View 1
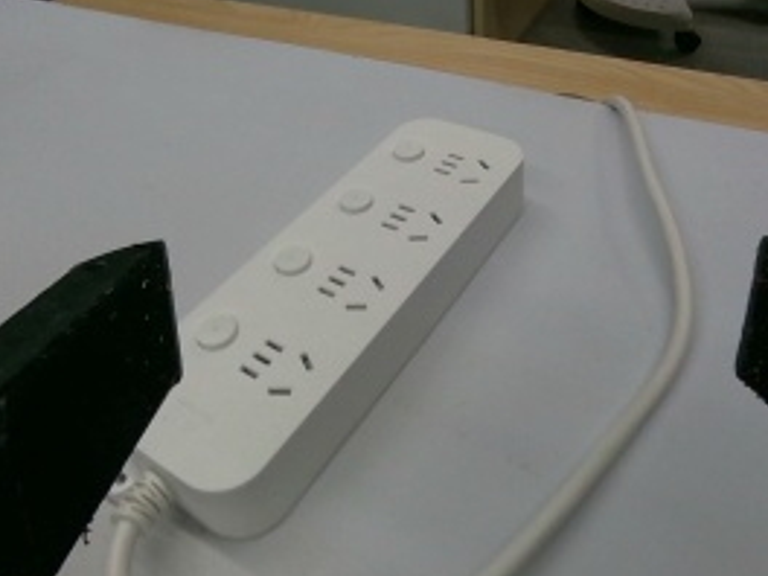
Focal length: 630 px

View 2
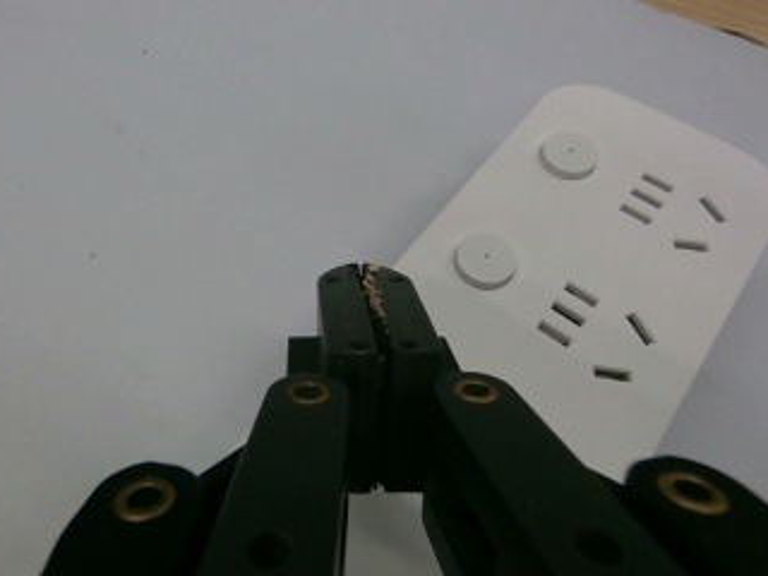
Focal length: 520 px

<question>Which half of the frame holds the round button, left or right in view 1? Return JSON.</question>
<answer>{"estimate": "left"}</answer>
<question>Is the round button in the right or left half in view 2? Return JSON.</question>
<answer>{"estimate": "right"}</answer>
